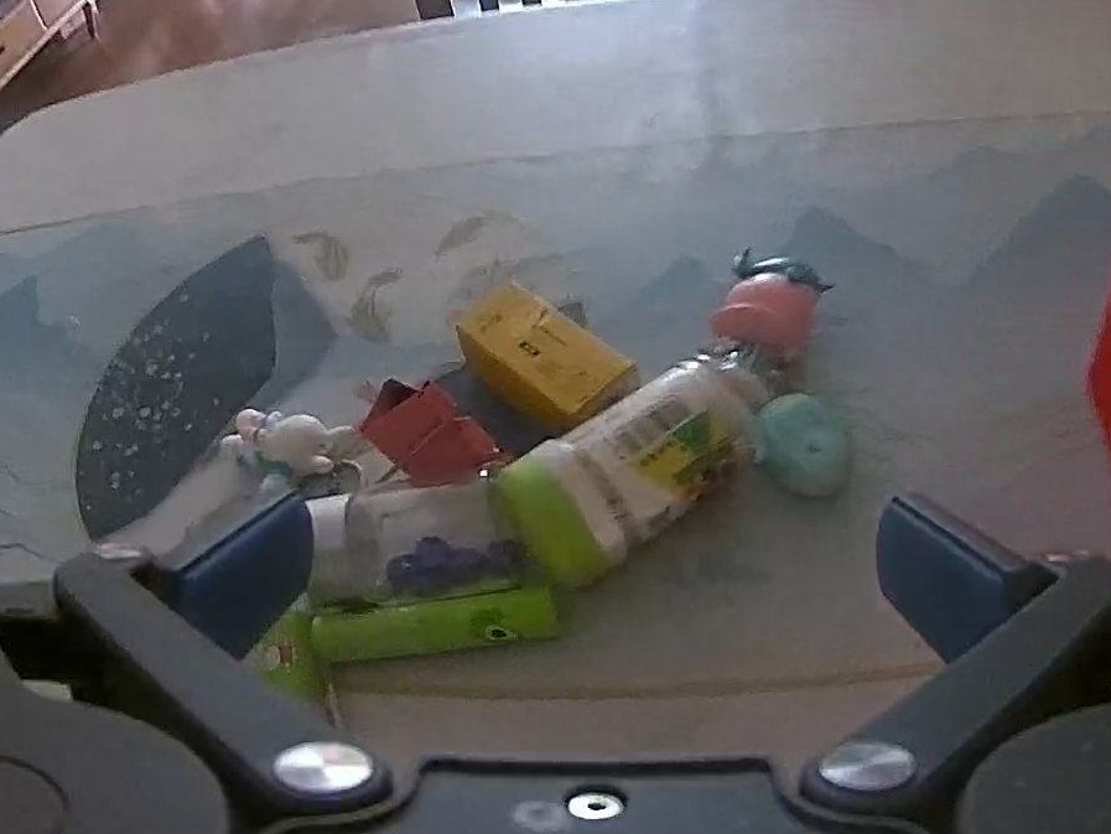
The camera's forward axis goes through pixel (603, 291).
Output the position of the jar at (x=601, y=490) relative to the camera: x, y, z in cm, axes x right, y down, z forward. (0.1, 5.9, 26.6)
